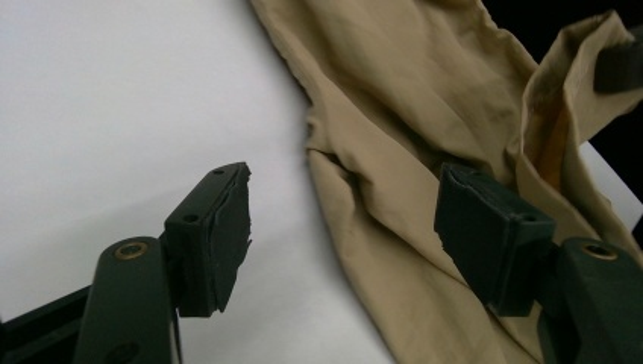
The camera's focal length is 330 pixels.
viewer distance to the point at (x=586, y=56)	16.1 cm
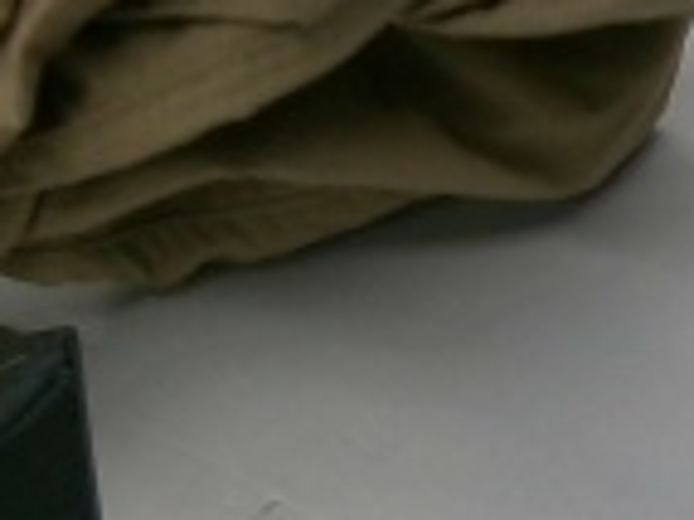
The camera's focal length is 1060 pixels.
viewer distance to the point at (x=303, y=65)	16.4 cm
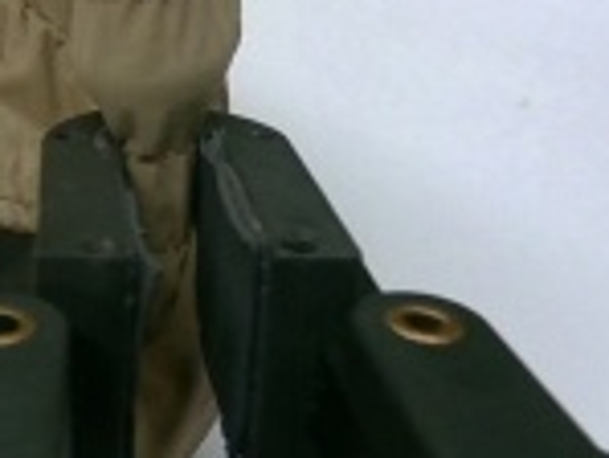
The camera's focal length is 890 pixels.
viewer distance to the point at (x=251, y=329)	8.0 cm
